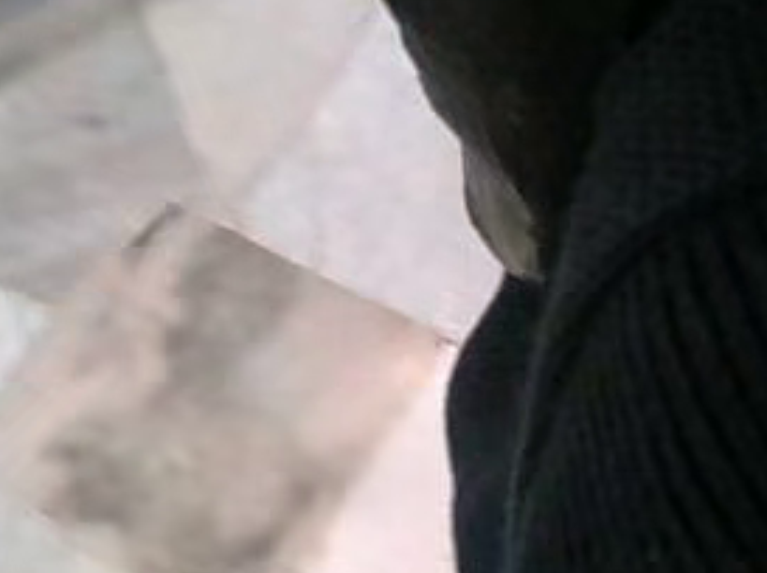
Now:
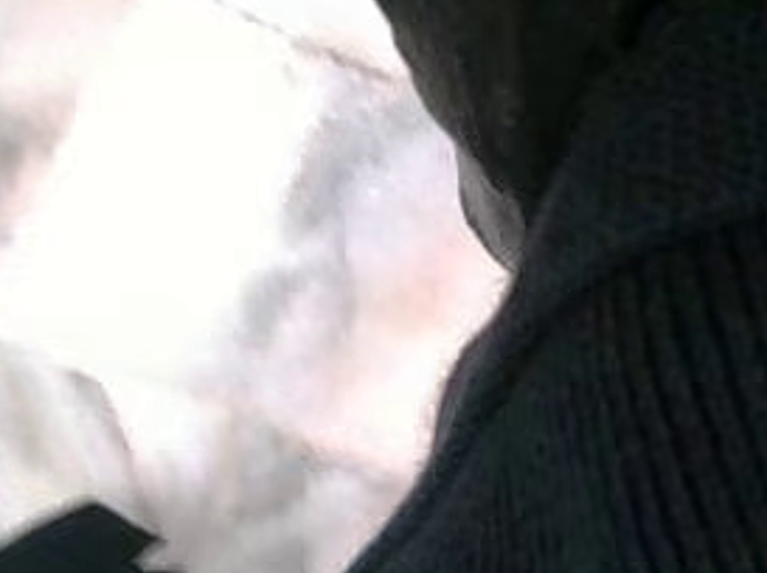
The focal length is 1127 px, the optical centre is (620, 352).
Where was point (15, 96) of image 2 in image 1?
[317, 445]
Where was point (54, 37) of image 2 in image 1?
[358, 393]
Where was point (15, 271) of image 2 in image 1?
out of view
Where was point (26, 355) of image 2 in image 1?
out of view
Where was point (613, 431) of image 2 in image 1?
on the gripper
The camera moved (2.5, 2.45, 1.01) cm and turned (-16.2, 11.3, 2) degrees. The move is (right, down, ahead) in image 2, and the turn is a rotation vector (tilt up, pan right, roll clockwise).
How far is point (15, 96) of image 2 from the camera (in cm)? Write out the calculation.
Match in image 1: (317, 445)
Lens distortion: small
Corrected for the turn = (317, 445) rotated by (16.2, -11.3, -2) degrees = (51, 133)
Disparity in y = 133 - 96 = 37 px
Pixels from centre = 133 - 352 = -219 px
Depth = (focal length × move down - pixels from centre × move ahead) / disparity = (1127 × 2.45 - (-219) × 1.01) / 37 = (2761.15 - (-221.19)) / 37 = 2982.34 / 37 = 80.6 cm
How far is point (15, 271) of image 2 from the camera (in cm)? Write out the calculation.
Match in image 1: out of view, so can't triangulate
Estimated depth ≈ 84.6 cm
